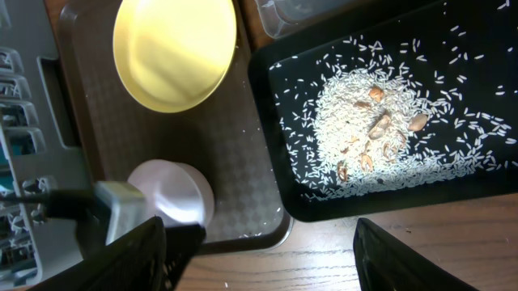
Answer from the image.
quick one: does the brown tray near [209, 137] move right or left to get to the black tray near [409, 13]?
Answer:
Right
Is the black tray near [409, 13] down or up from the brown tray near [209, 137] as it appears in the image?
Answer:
Up
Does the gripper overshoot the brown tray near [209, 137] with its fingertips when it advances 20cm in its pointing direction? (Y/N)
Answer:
N
